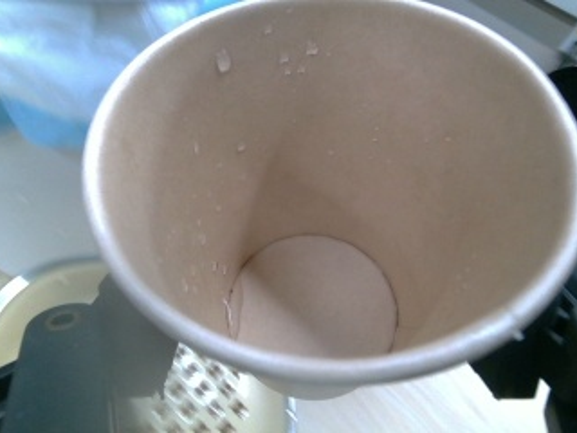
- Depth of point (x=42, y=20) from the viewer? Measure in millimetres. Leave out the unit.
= 145
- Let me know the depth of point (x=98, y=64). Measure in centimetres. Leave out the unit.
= 16.2
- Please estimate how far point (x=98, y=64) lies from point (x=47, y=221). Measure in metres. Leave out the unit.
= 0.136
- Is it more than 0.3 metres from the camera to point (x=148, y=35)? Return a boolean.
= False
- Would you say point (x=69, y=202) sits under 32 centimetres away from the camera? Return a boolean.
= True
